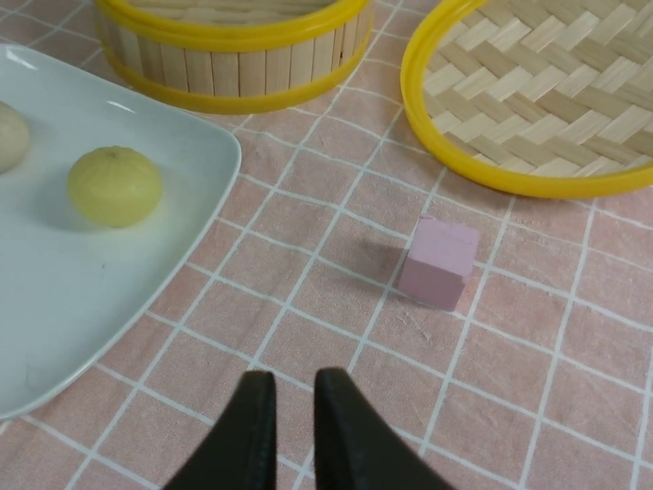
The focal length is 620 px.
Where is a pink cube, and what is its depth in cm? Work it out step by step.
Position in the image: (440, 260)
Edge pixels: (426, 303), (452, 224)
Apparent span = √((452 − 426)² + (303 − 224)²) = 83 px
Real span ≈ 4.7 cm
Depth = focal length × real span / apparent span = 620 × 4.7 / 83 = 35.1 cm
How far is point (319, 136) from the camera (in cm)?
44.2
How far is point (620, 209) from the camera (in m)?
0.40
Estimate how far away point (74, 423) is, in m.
0.32
